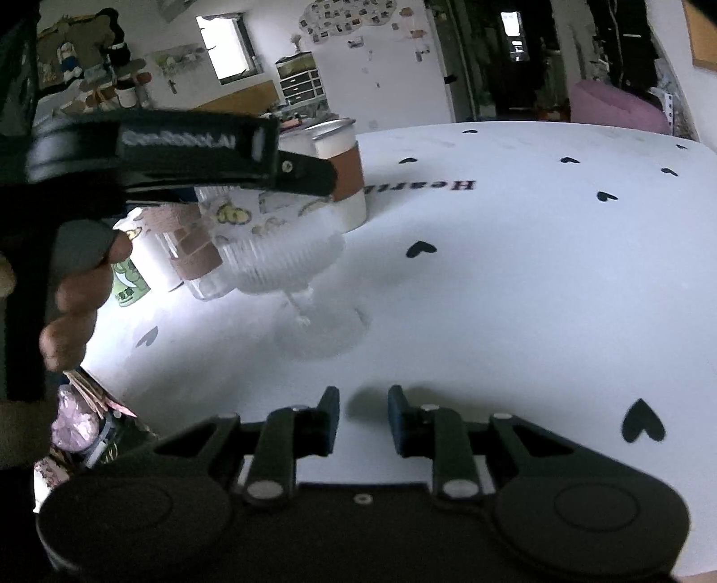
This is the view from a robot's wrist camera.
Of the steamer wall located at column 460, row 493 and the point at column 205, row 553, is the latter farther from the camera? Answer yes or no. The camera can't see the steamer wall from here.
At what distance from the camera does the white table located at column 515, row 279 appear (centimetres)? 21.0 cm or so.
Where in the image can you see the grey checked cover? I'd need a view that shows the grey checked cover, and this one doesn't.
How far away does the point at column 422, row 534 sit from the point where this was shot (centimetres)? 4.3 cm.
